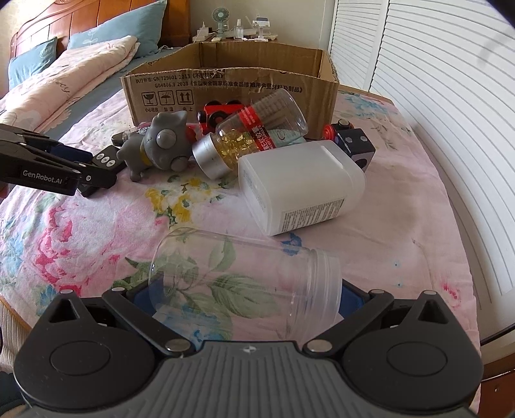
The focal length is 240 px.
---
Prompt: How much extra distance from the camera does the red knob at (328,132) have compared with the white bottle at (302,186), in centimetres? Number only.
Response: 5.1

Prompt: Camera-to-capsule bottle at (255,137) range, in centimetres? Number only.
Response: 17.6

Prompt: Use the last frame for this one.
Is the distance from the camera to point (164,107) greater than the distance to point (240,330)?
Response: Yep

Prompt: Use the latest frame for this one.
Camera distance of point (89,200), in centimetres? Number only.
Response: 19.9

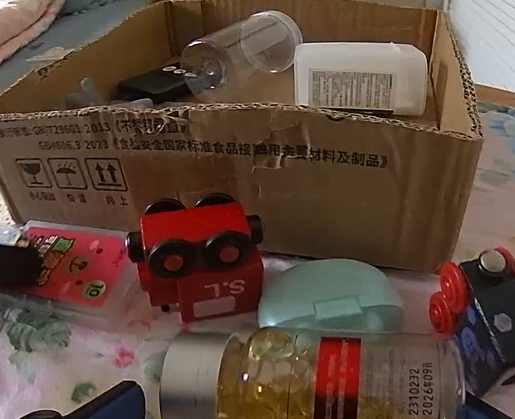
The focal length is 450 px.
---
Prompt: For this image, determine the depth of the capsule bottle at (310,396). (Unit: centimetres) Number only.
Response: 12.0

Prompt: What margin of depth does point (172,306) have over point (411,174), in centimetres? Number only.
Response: 3.2

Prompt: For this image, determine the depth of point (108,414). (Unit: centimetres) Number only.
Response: 10.3

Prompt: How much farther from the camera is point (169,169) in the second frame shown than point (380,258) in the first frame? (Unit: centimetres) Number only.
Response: 4.0

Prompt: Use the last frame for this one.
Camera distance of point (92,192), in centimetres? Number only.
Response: 22.2

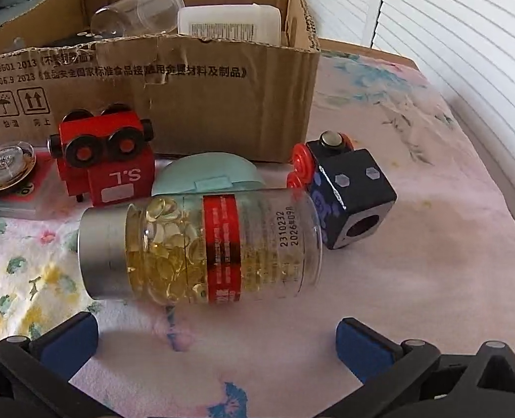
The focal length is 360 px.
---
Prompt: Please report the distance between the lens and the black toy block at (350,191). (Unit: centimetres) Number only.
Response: 15.0

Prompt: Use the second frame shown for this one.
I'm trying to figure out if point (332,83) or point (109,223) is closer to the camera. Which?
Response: point (109,223)

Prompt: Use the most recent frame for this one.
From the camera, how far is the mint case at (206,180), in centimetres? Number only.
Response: 18.0

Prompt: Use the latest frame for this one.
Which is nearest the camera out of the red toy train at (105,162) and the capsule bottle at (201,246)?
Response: capsule bottle

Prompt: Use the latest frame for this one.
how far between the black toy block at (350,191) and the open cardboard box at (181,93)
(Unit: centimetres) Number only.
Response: 10.1

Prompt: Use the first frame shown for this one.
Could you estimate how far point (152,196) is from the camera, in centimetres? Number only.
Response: 19.4

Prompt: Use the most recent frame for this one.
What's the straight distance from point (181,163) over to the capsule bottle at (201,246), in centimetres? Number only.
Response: 7.5

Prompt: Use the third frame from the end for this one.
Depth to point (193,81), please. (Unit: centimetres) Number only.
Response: 22.1

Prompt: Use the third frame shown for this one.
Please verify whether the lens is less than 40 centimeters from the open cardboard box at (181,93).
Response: Yep

